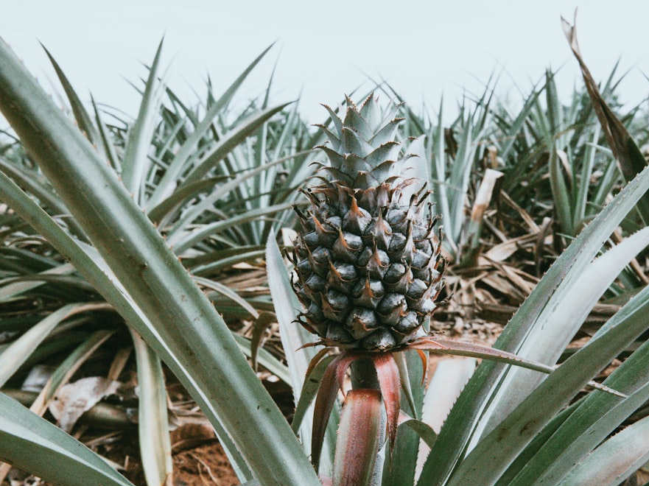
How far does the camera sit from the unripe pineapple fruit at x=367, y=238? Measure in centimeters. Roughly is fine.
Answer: approx. 51 cm
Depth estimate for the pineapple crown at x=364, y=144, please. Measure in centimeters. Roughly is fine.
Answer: approx. 53 cm
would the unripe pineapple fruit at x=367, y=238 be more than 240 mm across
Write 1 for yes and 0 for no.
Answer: 0
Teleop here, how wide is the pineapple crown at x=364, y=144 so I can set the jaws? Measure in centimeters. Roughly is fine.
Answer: approx. 8 cm
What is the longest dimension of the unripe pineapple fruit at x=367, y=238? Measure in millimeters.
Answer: approx. 218 mm
